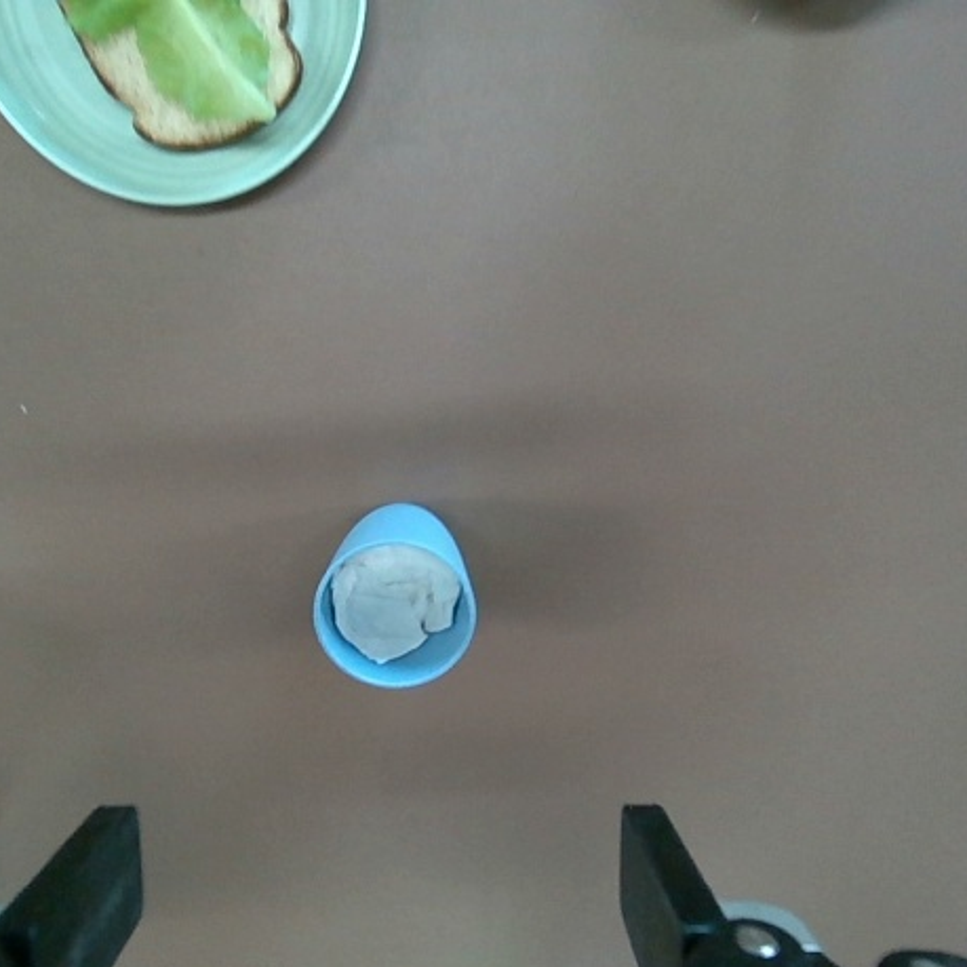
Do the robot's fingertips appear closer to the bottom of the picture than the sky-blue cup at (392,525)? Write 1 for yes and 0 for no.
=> 1
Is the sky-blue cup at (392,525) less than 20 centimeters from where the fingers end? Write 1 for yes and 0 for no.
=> 0
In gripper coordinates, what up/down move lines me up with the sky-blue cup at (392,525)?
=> up by 3.3 centimeters
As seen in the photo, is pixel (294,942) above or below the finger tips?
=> below
